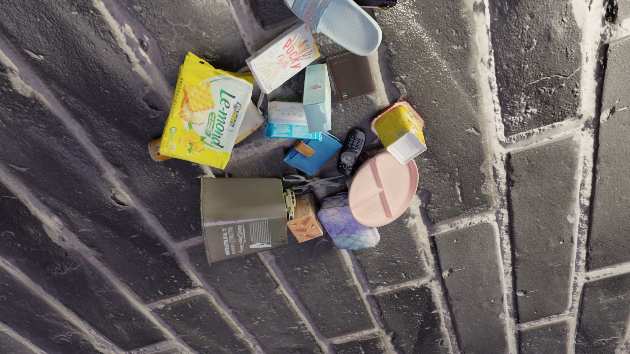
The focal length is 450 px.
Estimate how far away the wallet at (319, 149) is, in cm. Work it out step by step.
Opposite edges: (295, 167), (331, 133)
Actual size: about 13.0 cm
Apparent size = sqrt((331 - 295)^2 + (167 - 133)^2) = 50 px
Distance = focal length * actual size / apparent size = 450 * 13.0 / 50 = 117.0 cm
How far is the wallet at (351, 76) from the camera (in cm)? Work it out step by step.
Opposite edges: (344, 51), (358, 97)
Actual size: about 11.4 cm
Apparent size = sqrt((358 - 344)^2 + (97 - 51)^2) = 48 px
Distance = focal length * actual size / apparent size = 450 * 11.4 / 48 = 106.9 cm
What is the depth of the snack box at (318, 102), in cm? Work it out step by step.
Opposite edges: (316, 64), (318, 132)
Actual size: about 15.3 cm
Apparent size = sqrt((318 - 316)^2 + (132 - 64)^2) = 68 px
Distance = focal length * actual size / apparent size = 450 * 15.3 / 68 = 101.2 cm
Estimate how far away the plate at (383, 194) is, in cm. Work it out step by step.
Opposite edges: (383, 151), (383, 226)
Actual size: about 20.4 cm
Apparent size = 226 - 151 = 75 px
Distance = focal length * actual size / apparent size = 450 * 20.4 / 75 = 122.4 cm
